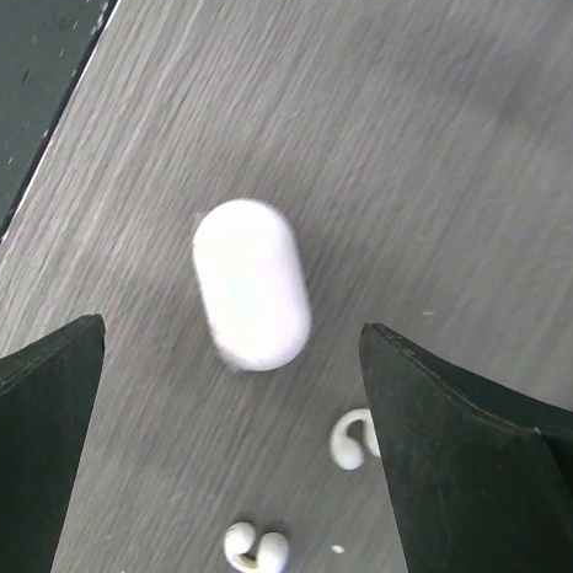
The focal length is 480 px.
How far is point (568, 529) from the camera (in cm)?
6.0
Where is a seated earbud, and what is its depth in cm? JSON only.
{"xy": [240, 541], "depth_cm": 20.5}
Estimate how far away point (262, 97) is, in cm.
19.5
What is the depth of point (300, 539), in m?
0.214
